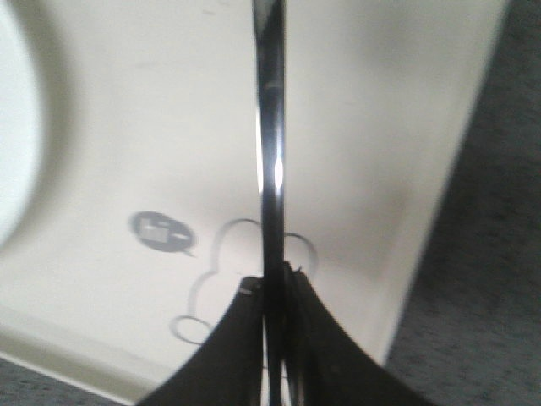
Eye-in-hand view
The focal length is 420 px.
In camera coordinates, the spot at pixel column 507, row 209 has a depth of 0.188 m.
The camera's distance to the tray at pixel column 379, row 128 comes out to 0.186 m.
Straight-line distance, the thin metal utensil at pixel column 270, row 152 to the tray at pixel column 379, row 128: 0.111 m.
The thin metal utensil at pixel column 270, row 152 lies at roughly 0.088 m from the camera.
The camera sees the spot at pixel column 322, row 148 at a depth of 0.189 m.
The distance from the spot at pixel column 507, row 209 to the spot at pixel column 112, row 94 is 0.187 m.
